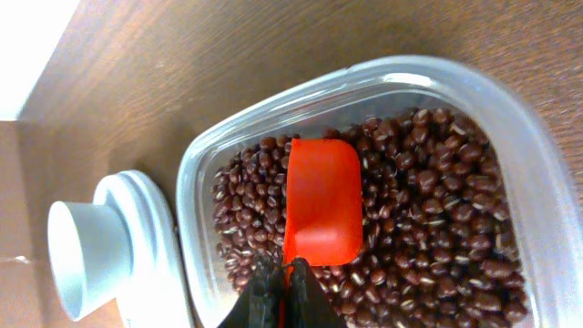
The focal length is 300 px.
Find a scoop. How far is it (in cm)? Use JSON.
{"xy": [322, 240], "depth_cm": 10.6}
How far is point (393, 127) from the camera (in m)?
0.113
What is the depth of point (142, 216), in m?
0.293
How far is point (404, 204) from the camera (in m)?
0.114
